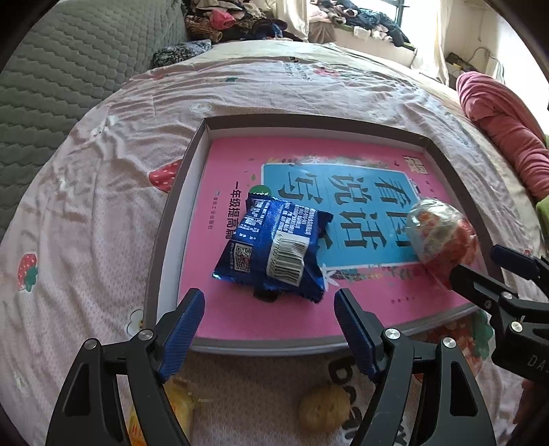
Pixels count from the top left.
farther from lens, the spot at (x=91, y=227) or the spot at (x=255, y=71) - The spot at (x=255, y=71).
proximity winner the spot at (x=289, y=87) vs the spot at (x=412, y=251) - The spot at (x=412, y=251).
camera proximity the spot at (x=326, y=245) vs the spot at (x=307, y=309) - The spot at (x=307, y=309).
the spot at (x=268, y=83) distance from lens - 32 cm.
